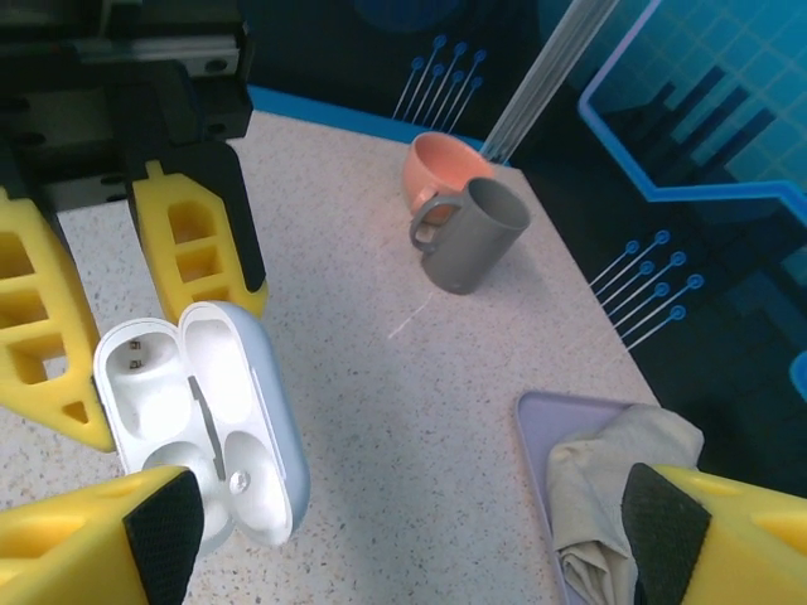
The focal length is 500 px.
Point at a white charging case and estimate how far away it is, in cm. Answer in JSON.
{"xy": [228, 429], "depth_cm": 11.5}
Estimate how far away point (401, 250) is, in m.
0.593
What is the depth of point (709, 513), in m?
0.069
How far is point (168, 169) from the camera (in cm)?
11.7
